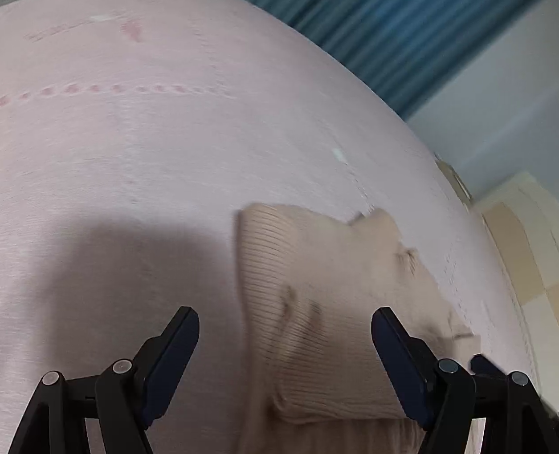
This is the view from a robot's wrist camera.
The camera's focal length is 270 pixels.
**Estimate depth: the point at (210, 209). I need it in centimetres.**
The point at (210, 209) sits about 19.4 cm away.

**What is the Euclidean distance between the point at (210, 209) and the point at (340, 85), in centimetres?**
76.8 cm

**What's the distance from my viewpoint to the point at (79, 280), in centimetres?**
It's 11.2 cm away.

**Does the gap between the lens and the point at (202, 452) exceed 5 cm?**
Yep

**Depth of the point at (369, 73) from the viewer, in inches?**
Around 67.3 in.

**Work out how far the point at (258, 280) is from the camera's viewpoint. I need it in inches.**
6.9 in.

